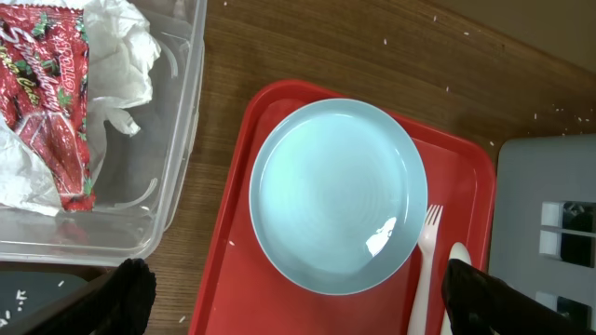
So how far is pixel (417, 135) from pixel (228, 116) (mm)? Somewhere around 204 millimetres.
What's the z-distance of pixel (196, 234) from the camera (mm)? About 268 millimetres.
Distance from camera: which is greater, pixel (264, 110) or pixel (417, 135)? That would be pixel (417, 135).
